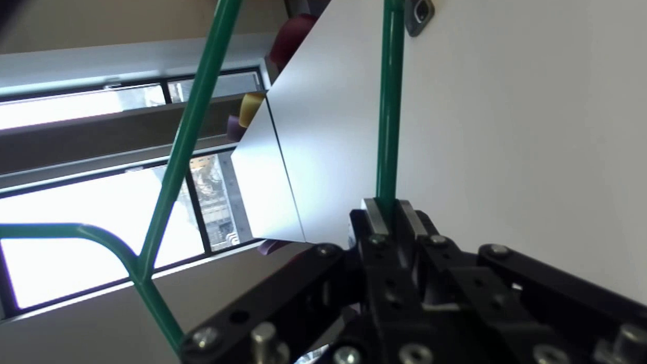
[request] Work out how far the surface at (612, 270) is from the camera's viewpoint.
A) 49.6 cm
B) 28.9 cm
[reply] A) 49.6 cm
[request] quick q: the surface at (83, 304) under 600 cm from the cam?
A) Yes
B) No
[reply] A) Yes
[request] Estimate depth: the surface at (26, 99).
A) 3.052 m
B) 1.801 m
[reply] A) 3.052 m
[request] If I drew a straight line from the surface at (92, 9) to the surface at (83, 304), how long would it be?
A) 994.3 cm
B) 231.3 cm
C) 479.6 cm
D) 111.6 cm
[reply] B) 231.3 cm
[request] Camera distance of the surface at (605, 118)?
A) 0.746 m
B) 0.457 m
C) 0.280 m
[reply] B) 0.457 m
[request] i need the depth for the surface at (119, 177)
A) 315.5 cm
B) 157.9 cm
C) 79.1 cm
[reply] A) 315.5 cm
